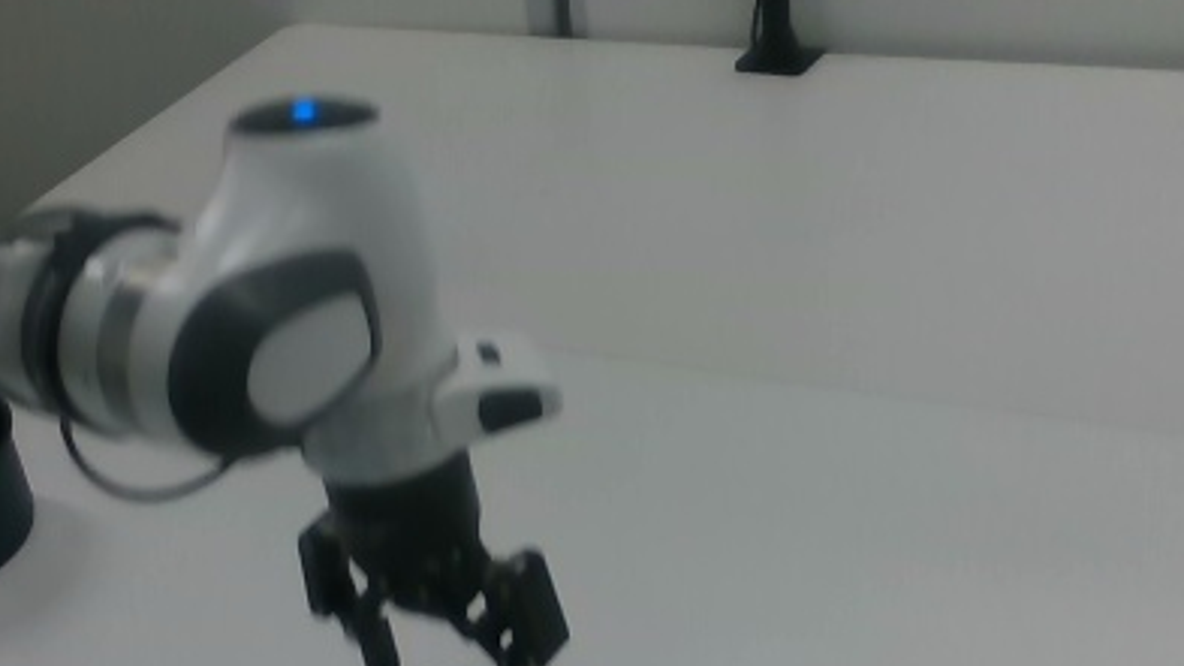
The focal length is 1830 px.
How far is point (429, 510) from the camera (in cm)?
89.1
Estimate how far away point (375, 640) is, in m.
0.999
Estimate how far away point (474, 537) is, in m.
0.919
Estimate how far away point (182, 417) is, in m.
0.758
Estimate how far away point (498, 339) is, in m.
0.905
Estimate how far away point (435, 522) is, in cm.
89.6
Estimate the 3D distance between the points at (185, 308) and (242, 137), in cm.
9.0
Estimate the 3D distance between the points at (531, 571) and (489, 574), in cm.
2.2
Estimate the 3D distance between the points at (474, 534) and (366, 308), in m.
0.163
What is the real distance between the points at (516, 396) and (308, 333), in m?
0.138
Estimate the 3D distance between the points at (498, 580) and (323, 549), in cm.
11.5
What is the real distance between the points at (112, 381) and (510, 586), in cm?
23.3
